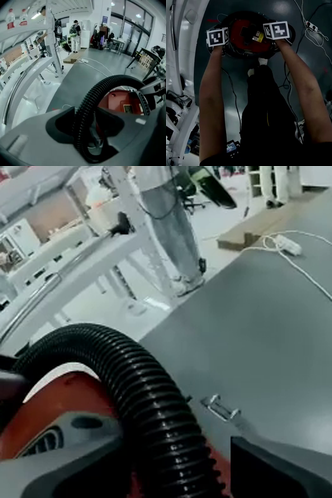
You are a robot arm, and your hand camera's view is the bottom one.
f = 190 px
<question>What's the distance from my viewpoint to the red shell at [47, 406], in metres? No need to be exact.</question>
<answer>0.16m</answer>
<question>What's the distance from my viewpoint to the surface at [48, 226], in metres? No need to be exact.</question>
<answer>4.57m</answer>
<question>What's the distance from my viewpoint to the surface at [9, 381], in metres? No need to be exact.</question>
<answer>0.17m</answer>
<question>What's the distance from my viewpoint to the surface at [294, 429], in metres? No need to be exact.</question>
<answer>0.39m</answer>
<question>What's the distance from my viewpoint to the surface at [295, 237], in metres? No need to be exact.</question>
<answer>0.98m</answer>
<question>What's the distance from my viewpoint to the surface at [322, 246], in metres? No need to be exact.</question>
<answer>0.83m</answer>
